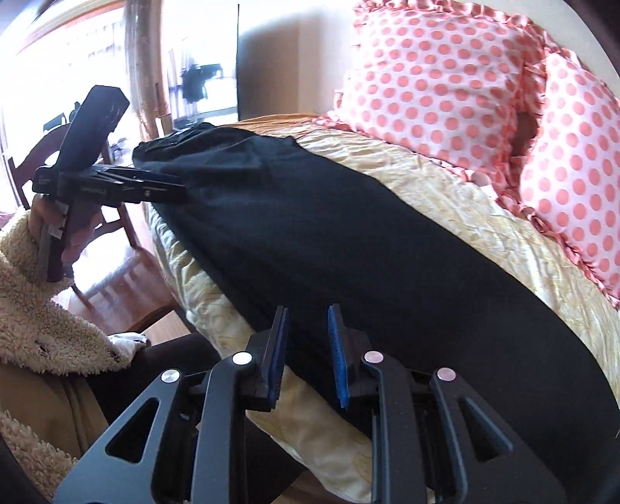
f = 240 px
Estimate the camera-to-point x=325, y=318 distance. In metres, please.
0.153 m
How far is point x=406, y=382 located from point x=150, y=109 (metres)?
3.492 m
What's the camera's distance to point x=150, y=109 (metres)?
2.156 m
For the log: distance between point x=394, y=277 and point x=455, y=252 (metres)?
0.072 m
